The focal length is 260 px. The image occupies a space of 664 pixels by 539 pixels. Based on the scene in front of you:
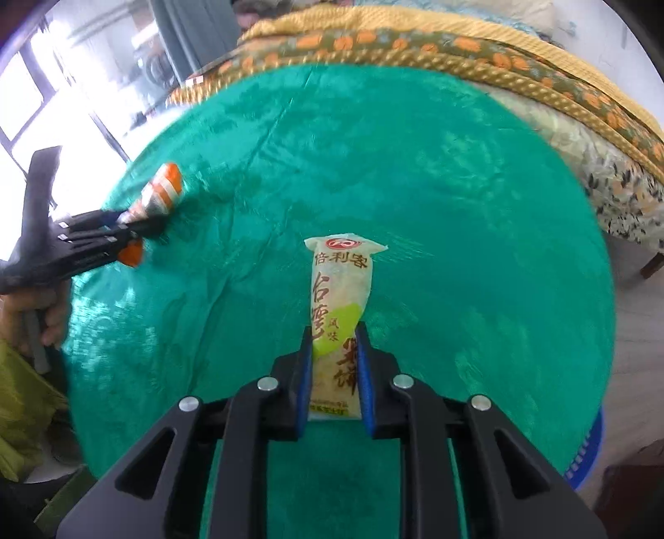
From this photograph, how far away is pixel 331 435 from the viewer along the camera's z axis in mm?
124

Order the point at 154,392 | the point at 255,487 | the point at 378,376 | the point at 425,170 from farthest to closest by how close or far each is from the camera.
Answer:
the point at 425,170 → the point at 154,392 → the point at 378,376 → the point at 255,487

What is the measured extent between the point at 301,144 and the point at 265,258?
5.25 inches

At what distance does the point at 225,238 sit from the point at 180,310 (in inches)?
2.68

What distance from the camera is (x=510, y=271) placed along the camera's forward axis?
0.15 meters

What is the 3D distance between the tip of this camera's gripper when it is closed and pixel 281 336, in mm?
40

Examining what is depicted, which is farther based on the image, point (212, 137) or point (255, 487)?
point (212, 137)

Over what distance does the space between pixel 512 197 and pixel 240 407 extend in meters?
0.24

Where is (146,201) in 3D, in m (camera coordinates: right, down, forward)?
(-0.177, -0.069, 0.189)

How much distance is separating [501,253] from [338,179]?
0.469 ft

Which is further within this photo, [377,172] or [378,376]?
[377,172]

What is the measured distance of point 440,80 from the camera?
0.28m

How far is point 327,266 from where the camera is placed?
122 millimetres

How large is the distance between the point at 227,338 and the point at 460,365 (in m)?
0.15

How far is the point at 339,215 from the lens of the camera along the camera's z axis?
186 millimetres

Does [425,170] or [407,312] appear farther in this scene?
[425,170]

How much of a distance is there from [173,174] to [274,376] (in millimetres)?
223

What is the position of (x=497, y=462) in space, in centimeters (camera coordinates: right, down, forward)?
(4.3, 4.9, 4.2)

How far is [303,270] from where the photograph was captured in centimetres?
17.1

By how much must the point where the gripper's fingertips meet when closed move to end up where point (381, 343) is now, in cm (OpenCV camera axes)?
(2.7, 0.4, 1.4)

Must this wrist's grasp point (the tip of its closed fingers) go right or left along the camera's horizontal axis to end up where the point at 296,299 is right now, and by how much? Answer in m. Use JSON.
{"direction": "left", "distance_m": 0.024}

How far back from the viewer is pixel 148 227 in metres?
0.19

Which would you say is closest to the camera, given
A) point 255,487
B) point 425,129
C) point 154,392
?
point 255,487

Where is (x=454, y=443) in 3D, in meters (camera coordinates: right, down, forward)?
(0.042, 0.058, 0.065)

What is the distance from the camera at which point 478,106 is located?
0.787ft

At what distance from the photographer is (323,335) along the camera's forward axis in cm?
11.1

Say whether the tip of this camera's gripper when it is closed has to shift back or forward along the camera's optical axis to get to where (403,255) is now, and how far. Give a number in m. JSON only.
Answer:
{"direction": "forward", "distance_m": 0.036}
